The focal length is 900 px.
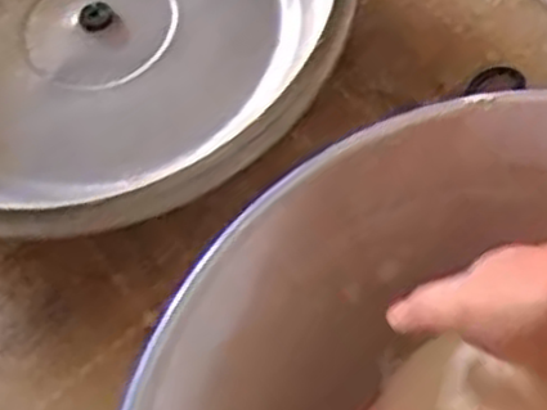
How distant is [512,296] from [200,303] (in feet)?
0.467

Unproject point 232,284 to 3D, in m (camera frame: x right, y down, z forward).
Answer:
(-0.018, 0.036, 0.424)

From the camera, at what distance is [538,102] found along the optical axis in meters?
0.441

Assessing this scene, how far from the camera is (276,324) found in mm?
452

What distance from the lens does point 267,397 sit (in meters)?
0.452

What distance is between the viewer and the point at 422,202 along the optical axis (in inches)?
18.63

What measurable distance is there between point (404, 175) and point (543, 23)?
0.823 ft

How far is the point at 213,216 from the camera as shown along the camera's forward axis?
59.1 cm

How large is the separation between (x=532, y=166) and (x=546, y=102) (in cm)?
4.2

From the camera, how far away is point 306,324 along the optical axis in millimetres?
468

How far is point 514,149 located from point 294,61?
0.694 feet

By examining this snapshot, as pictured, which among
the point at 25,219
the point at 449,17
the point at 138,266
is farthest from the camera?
the point at 449,17

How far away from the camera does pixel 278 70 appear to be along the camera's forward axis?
62.6 cm

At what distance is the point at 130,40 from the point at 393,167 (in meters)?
0.268

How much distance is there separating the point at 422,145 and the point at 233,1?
27.1 cm

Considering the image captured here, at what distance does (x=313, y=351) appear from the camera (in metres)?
0.475

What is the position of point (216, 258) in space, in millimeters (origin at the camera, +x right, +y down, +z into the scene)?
(-25, 24, 420)

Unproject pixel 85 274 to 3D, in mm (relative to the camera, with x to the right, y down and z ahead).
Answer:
(-115, 41, 585)

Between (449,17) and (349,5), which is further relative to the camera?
(449,17)

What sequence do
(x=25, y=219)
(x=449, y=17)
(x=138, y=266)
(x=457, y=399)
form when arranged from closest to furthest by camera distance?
1. (x=457, y=399)
2. (x=25, y=219)
3. (x=138, y=266)
4. (x=449, y=17)

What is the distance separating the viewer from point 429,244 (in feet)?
1.610

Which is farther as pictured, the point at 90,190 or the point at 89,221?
the point at 90,190
